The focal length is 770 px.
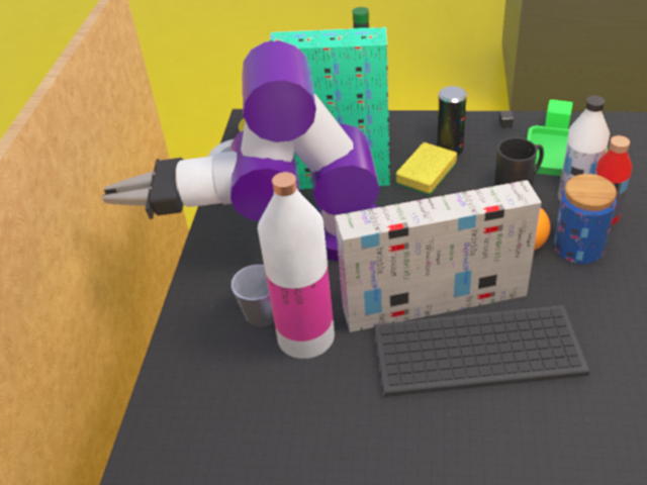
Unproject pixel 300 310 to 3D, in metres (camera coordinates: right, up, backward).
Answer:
(-0.032, -0.097, -1.090)

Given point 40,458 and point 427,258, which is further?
point 40,458

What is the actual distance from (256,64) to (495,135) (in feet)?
2.030

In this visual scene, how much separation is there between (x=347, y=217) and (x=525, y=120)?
655 millimetres

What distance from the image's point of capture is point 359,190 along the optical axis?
1214 millimetres

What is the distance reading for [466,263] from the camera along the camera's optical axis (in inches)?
44.90

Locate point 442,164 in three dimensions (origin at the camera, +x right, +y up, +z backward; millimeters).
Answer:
(225, 148, -1440)

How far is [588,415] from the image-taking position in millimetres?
1050

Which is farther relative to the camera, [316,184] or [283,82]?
[316,184]

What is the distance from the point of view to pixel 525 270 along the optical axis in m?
1.178

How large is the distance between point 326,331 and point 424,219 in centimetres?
22.7

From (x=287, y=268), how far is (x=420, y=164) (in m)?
0.507

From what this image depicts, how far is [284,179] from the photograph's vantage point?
98.4cm

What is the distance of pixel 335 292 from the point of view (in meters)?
1.259

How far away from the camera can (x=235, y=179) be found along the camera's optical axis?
1156 millimetres

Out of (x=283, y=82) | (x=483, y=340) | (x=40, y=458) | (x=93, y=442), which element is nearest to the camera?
(x=283, y=82)

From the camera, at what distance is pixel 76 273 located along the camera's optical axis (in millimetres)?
1348

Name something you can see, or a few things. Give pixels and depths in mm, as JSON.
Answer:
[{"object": "sponge", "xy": [426, 169], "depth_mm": 1433}, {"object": "box", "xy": [437, 254], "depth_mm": 1115}, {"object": "mug", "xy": [518, 168], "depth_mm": 1325}, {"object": "block", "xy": [558, 114], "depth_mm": 1510}]
